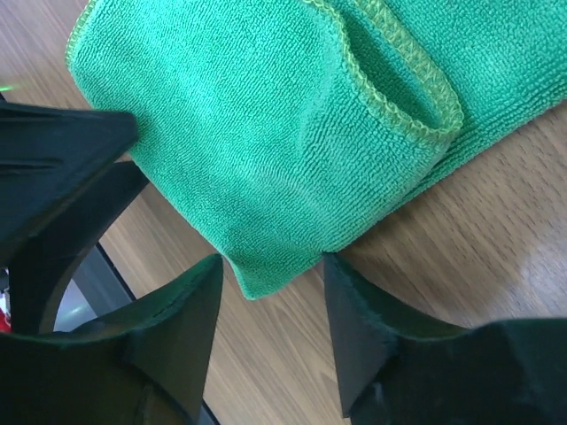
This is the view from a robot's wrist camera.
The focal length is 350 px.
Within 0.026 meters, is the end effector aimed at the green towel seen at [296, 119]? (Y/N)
N

